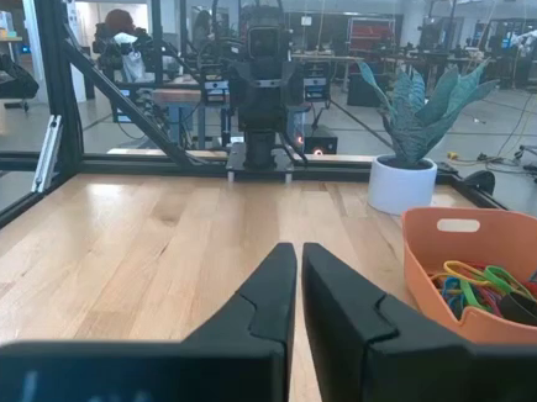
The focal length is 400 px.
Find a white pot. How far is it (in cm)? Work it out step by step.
Position in the image: (400, 186)
Edge pixels: (369, 183), (433, 187)
Size in the image = √((433 - 369)² + (187 - 183)²) = 64 px
Physical size ≈ 9.5 cm
Depth = focal length · physical size / size in the image = 400 · 9.5 / 64 = 59.4 cm
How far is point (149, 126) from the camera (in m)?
0.734
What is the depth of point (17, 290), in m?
0.407
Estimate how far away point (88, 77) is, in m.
0.709
